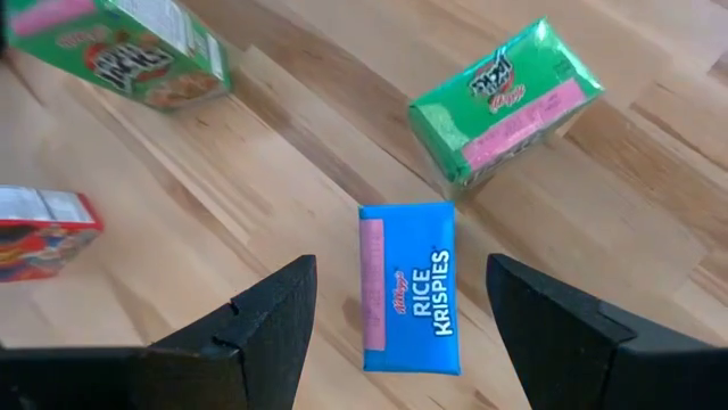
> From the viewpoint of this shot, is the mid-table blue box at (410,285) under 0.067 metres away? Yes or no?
No
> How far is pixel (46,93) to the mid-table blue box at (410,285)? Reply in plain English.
Somewhere around 0.42 metres.
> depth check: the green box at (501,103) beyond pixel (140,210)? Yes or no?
No
